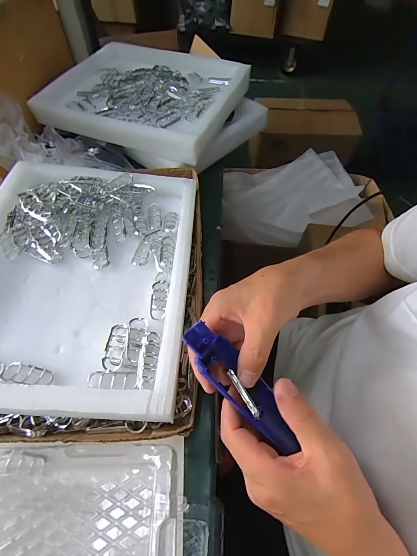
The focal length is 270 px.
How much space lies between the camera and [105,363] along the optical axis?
0.287 m

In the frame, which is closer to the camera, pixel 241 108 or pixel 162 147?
pixel 162 147

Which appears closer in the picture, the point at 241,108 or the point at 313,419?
the point at 313,419

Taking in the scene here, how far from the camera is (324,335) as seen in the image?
44.0 centimetres

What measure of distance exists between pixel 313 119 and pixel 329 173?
55.2 cm

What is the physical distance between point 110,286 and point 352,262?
310 mm

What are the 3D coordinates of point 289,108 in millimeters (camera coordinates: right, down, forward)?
(434, -908, 1467)

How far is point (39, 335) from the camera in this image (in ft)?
1.023

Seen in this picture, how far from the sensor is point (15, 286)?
0.342 meters

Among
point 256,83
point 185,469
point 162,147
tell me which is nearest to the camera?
point 185,469

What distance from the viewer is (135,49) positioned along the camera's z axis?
0.630 metres

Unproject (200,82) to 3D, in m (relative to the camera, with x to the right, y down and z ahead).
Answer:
(-0.018, -0.406, 0.571)

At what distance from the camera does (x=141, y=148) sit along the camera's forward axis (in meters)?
0.507

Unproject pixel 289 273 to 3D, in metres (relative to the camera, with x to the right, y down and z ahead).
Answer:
(0.079, -0.004, 0.269)

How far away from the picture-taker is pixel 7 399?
0.821ft

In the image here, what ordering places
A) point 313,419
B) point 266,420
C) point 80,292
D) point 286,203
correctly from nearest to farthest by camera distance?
point 313,419, point 266,420, point 80,292, point 286,203

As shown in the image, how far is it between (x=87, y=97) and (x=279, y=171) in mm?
750

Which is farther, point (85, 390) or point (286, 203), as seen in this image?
point (286, 203)

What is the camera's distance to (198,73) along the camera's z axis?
589mm

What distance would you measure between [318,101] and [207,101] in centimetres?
129.0

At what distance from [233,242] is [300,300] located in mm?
620

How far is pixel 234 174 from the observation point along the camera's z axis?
108.2 cm

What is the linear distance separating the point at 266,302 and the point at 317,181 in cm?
98.1
